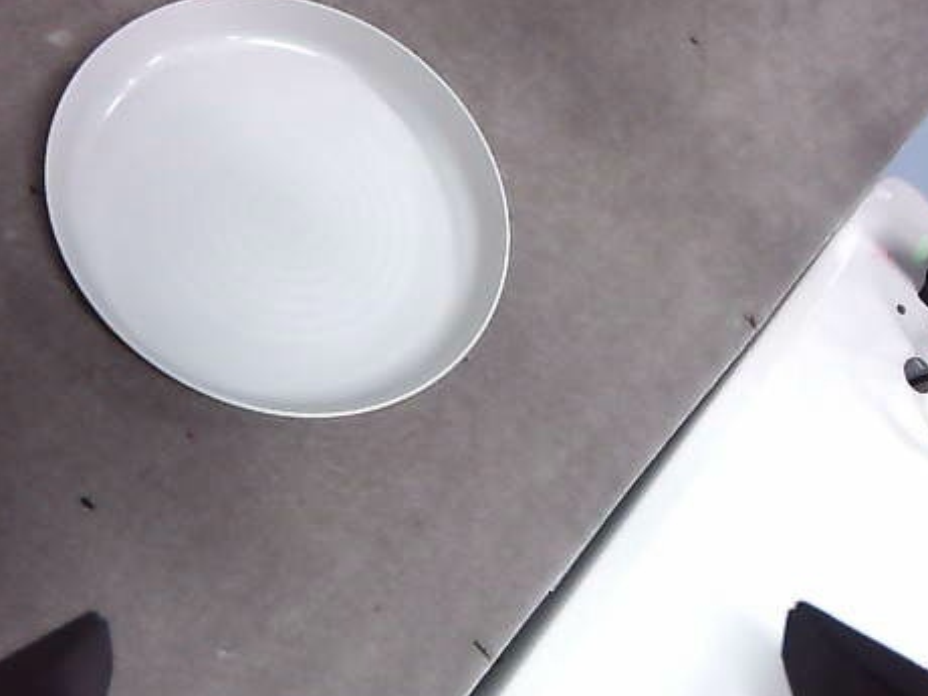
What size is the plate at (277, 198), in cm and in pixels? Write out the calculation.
True size ≈ 18.6 cm
Opposite edges: (109, 37), (445, 372)
Apparent size = sqrt((445 - 109)^2 + (372 - 37)^2) = 474 px
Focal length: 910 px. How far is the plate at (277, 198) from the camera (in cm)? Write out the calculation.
Distance = focal length * true size / apparent size = 910 * 18.6 / 474 = 35.7 cm
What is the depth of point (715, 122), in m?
0.492
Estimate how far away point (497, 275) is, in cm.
40.2
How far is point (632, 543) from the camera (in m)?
0.402
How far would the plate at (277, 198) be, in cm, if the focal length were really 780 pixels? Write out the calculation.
Distance = focal length * true size / apparent size = 780 * 18.6 / 474 = 30.6 cm
